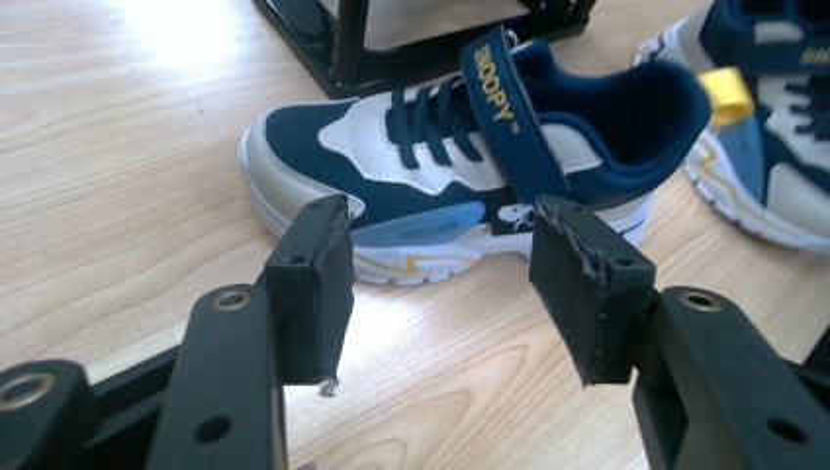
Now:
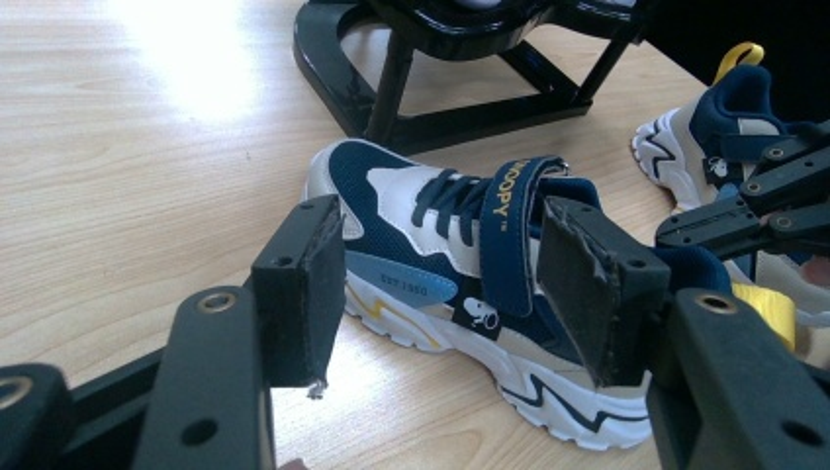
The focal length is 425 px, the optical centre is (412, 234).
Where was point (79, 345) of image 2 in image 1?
[21, 335]
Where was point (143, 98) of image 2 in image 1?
[73, 50]
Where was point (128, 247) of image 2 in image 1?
[69, 223]
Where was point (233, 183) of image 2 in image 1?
[185, 141]
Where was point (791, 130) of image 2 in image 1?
[819, 31]
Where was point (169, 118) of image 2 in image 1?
[105, 71]
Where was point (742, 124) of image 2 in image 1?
[761, 29]
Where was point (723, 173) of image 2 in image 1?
hidden
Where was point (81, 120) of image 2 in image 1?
out of view
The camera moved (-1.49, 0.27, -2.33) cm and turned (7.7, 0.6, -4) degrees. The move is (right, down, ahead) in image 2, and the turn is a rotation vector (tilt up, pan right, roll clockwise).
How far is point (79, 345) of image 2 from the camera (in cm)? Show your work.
Same point in image 1: (21, 335)
Lens distortion: small
Without the rotation = (21, 335) rotated by (-7.7, -0.6, 4) degrees = (-11, 369)
Shift in x = -11 - 79 = -90 px
Pixels from centre = -11 - 412 = -423 px
Depth = (focal length * move right - pixels from centre * move ahead) / shift = (425 * (-1.49) - (-423) * (-2.33)) / (-90) = (-633.25 - 985.59) / (-90) = -1618.84 / (-90) = 18.0 cm
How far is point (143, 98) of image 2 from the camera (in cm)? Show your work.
Same point in image 1: (73, 50)
Lens distortion: small
Without the rotation = (73, 50) rotated by (-7.7, -0.6, 4) degrees = (94, 91)
Shift in x = 94 - 143 = -49 px
Pixels from centre = 94 - 412 = -318 px
Depth = (focal length * move right - pixels from centre * move ahead) / shift = (425 * (-1.49) - (-318) * (-2.33)) / (-49) = (-633.25 - 740.94) / (-49) = -1374.19 / (-49) = 28.0 cm
